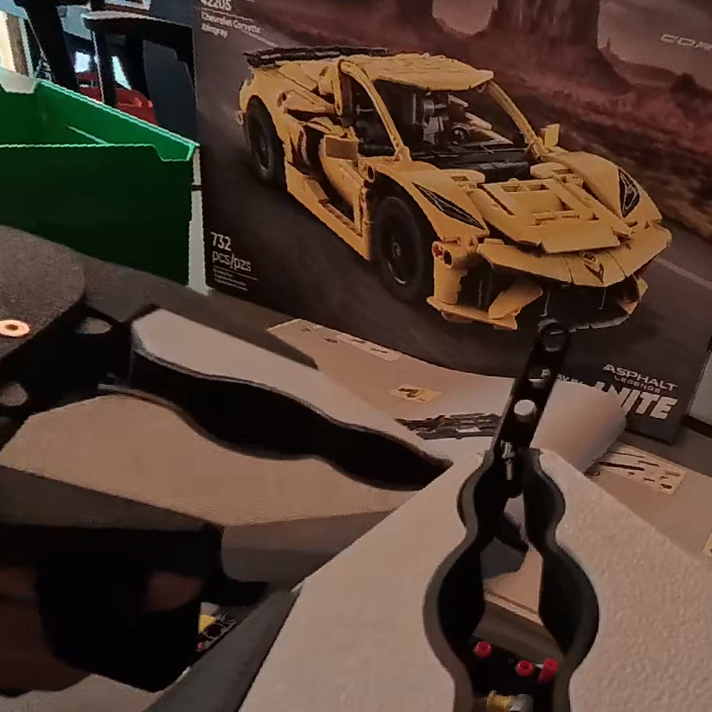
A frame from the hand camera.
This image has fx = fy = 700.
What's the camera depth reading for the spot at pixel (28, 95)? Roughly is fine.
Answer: Roughly 71 cm.
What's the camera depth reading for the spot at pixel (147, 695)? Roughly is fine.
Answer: Roughly 25 cm.
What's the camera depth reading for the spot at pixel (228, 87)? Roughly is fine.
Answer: Roughly 55 cm.
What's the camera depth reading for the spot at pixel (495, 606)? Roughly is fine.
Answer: Roughly 29 cm.
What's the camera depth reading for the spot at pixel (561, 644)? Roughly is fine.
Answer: Roughly 10 cm.
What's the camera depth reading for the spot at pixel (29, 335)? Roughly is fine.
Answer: Roughly 17 cm.
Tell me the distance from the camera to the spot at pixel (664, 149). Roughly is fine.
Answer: Roughly 40 cm.
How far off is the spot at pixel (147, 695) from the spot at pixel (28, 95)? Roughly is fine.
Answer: Roughly 58 cm.
